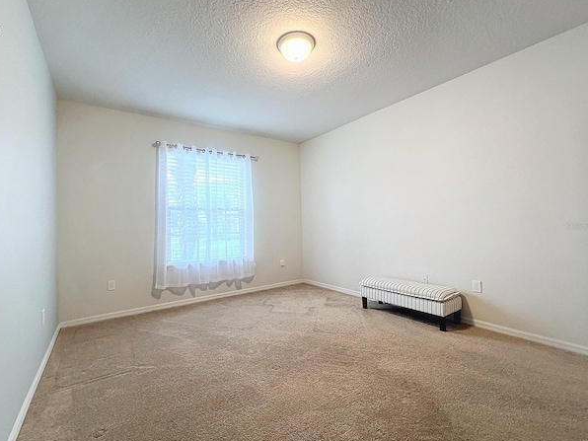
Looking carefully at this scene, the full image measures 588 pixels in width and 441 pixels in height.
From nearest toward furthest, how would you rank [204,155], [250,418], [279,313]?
[250,418] → [279,313] → [204,155]

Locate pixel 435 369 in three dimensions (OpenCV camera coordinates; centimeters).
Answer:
(102, 107, 199)

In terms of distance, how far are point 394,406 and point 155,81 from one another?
344cm

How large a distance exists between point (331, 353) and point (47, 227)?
2782 millimetres

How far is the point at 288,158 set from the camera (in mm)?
5023

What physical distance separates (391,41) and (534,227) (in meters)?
2.01

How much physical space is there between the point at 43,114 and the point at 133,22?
120cm

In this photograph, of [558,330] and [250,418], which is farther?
[558,330]

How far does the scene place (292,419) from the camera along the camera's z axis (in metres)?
1.48

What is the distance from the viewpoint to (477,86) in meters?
2.82

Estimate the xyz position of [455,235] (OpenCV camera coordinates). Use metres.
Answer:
(1.73, 0.16, 3.00)

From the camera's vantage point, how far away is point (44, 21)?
1985 millimetres

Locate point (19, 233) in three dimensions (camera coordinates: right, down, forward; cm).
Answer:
(-162, 8, 160)

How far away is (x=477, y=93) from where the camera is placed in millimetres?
2814

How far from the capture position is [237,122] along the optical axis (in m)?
4.04

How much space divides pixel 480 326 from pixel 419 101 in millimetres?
2540

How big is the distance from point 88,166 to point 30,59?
1544 mm

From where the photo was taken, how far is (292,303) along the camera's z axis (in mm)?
3759

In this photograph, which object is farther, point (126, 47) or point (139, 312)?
point (139, 312)

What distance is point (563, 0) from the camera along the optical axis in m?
1.97

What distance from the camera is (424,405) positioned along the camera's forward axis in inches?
62.3

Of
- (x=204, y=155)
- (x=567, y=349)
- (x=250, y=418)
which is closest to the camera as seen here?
(x=250, y=418)

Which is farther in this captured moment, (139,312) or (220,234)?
(220,234)
